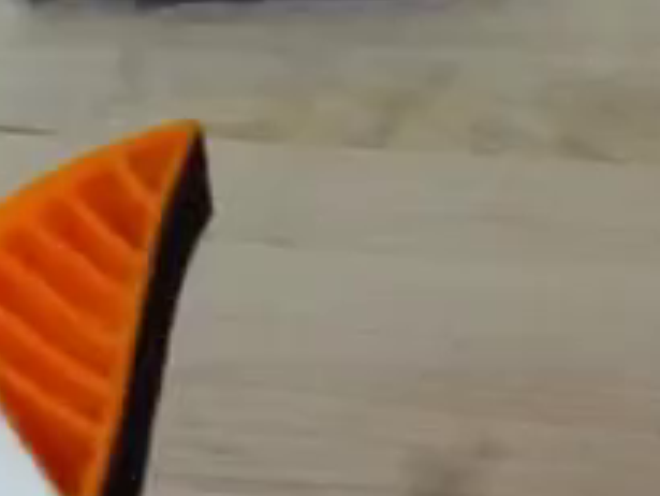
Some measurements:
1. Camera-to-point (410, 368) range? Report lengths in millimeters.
512
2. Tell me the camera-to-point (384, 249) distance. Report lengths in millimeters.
526
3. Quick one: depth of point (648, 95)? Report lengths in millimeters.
510
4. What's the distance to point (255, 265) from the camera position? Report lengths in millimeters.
538
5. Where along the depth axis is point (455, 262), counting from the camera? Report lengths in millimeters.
515
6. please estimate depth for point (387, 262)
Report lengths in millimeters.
524
